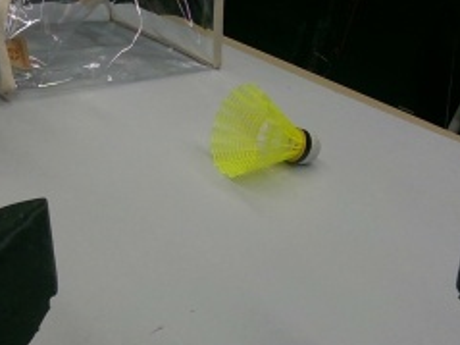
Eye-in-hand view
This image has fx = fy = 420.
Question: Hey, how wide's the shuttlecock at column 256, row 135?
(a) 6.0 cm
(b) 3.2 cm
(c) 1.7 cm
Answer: (a)

